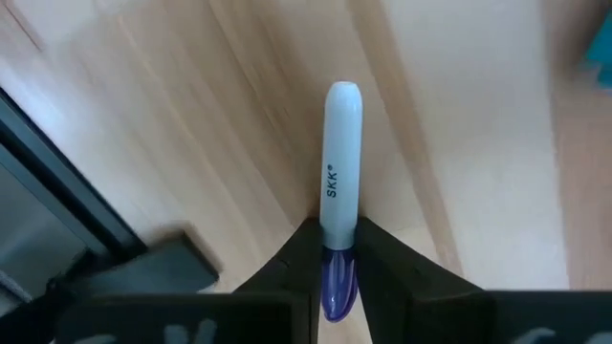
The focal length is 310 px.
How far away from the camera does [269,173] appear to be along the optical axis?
9.9cm

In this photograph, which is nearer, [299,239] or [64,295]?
[299,239]

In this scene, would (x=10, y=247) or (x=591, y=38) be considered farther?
(x=10, y=247)

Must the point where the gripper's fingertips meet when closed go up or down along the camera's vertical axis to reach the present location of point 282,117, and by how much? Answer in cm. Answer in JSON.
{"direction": "up", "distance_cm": 3.5}

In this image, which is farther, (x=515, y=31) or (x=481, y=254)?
(x=481, y=254)

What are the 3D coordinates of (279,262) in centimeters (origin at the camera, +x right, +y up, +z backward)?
(-0.6, -2.0, -7.1)

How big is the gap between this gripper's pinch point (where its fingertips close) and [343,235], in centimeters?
1.6

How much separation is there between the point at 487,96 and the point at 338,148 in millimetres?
46

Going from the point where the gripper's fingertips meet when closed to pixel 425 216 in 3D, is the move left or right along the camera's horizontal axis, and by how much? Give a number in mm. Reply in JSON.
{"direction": "right", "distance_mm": 30}

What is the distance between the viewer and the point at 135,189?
0.337 ft

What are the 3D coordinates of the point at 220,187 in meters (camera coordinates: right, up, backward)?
(-0.029, -0.005, -0.102)

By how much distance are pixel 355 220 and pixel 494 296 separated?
5.9 centimetres

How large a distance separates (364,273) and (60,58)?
0.338 feet

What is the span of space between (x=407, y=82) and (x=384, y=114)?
11 millimetres

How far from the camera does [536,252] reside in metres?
0.11

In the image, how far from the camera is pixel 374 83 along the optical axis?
0.285 feet

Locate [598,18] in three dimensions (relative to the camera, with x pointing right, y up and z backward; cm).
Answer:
(7.4, 4.0, -7.9)

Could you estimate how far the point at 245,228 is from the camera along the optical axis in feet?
0.36

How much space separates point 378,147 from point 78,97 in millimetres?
90

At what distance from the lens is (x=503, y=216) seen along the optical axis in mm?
106

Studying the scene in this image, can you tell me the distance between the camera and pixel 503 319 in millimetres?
36

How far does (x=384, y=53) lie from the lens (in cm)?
8.3

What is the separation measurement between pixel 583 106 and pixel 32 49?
0.16m

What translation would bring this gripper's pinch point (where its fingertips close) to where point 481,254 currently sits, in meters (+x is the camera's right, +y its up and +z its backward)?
(0.054, -0.011, -0.005)

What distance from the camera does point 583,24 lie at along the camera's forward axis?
8.0 cm
